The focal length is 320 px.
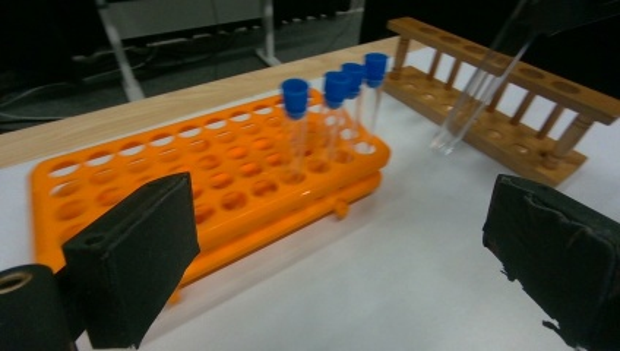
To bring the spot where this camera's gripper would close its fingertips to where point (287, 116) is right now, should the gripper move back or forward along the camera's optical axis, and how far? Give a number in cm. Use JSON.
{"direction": "forward", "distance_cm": 7.1}

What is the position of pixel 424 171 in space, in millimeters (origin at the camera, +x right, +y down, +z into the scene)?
(113, -4, 312)

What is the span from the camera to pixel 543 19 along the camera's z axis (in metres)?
0.131

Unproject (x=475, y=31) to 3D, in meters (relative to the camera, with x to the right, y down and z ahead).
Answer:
(0.536, -0.467, 1.018)

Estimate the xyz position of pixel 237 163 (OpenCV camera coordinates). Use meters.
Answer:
(-0.054, -0.010, 0.235)

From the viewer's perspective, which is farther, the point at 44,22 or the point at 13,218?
the point at 44,22

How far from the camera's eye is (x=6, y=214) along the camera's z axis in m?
0.251

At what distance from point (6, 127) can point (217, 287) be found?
5.481ft

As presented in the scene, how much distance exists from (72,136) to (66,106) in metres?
1.442

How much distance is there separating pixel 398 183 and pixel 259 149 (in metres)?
0.134

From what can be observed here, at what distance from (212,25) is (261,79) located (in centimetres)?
183.5

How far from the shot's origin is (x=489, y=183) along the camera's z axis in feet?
0.999

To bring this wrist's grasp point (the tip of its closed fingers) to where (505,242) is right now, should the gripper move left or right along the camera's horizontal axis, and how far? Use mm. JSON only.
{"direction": "right", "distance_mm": 41}

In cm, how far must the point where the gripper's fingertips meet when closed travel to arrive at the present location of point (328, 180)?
11.7

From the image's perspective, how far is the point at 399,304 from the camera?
21.3cm

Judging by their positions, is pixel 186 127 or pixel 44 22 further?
pixel 44 22

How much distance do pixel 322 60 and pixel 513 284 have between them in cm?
42.3

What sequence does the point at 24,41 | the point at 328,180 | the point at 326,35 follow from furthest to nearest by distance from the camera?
the point at 326,35 > the point at 24,41 > the point at 328,180

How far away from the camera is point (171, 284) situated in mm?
78

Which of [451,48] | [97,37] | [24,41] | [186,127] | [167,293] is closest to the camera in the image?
[167,293]

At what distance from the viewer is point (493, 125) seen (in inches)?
13.86

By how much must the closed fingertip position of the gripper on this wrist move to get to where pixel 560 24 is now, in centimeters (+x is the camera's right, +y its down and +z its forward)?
(9.4, -7.0, 1.7)

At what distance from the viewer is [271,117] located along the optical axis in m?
0.282

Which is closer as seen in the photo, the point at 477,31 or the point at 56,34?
the point at 477,31

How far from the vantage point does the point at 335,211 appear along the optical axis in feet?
0.828

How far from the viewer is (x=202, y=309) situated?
0.672 ft

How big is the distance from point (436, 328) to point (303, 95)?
6.63 inches
